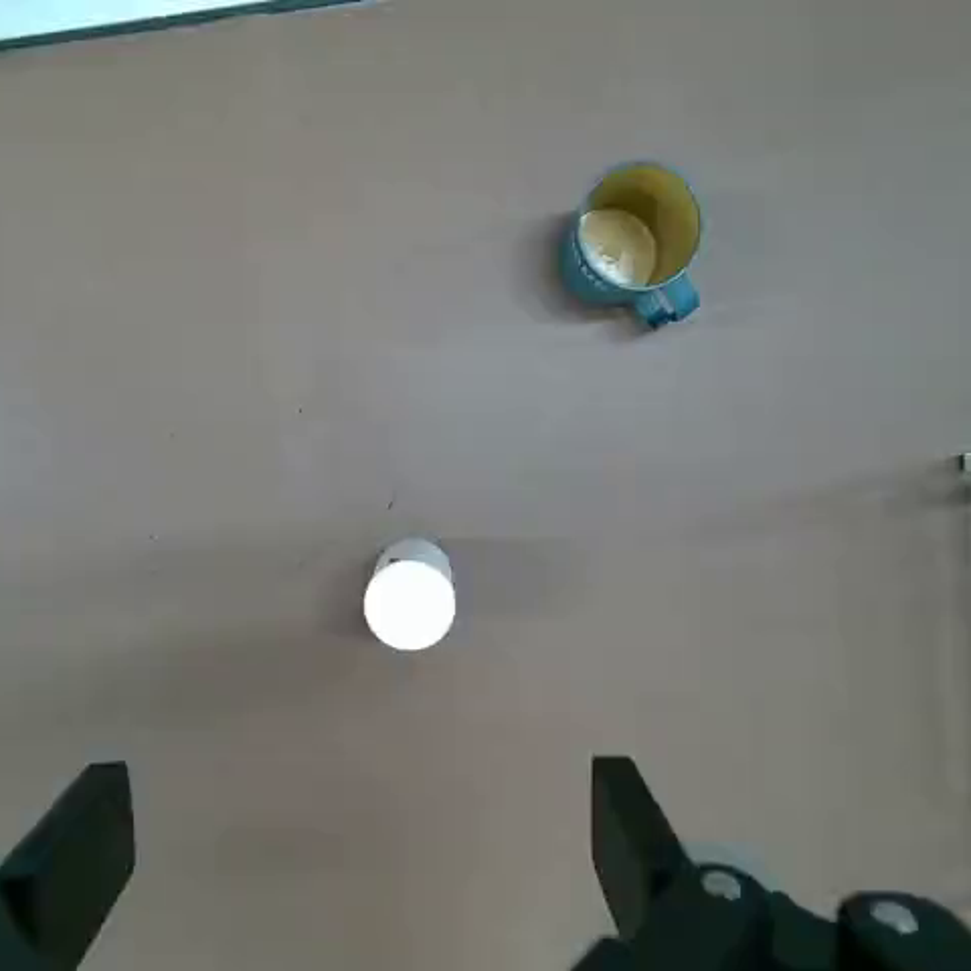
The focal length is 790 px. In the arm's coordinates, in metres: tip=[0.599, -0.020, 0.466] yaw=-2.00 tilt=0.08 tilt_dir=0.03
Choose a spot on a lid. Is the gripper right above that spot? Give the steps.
Lid: at (409, 599)
Where the gripper would land: (422, 532)
Offset right in the picture ≈ -0.006 m
Offset up in the picture ≈ -0.031 m
Picture right, in the arm's axes = (cos(yaw), sin(yaw)) = (cos(-2.00), sin(-2.00)) = (-0.416, -0.909)
Picture up, in the arm's axes = (-sin(yaw), cos(yaw)) = (0.909, -0.416)
Move = offset right × picture right + offset up × picture up = -0.006 × (-0.416, -0.909) + (-0.031) × (0.909, -0.416) = (-0.026, 0.018) m
Goal = tip + move = (0.599, -0.020) + (-0.026, 0.018) = (0.573, -0.002) m
Distance to move = √((-0.026)² + 0.018²) = 0.032 m
Lined up (within 0.02 m)? 0.032 ≥ 0.02, so no
